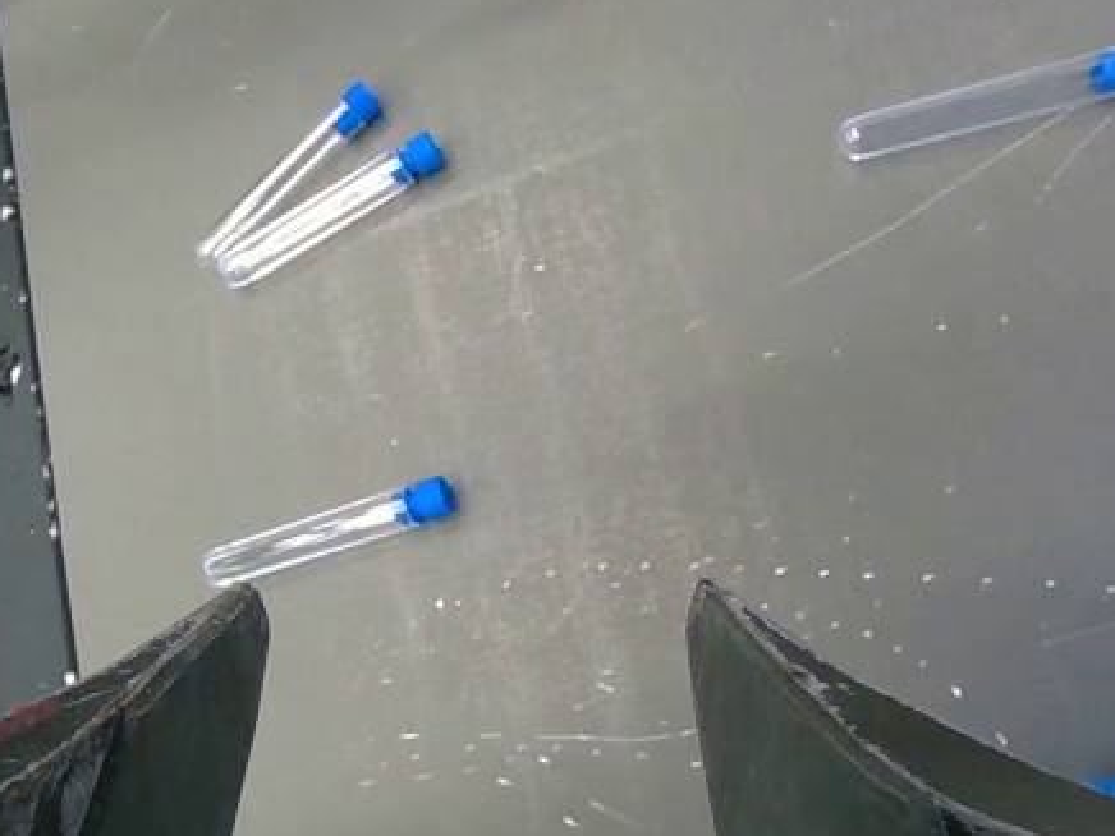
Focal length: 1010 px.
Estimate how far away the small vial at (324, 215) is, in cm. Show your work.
True span: about 8.9 cm
Edges: (223, 277), (435, 148)
Span in pixels = sqrt((435 - 223)^2 + (277 - 148)^2) = 248 px
Distance = focal length * true span / span in pixels = 1010 * 8.9 / 248 = 36.2 cm
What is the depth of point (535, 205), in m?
0.33
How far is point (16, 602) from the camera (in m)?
0.35
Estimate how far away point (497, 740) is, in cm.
29.8
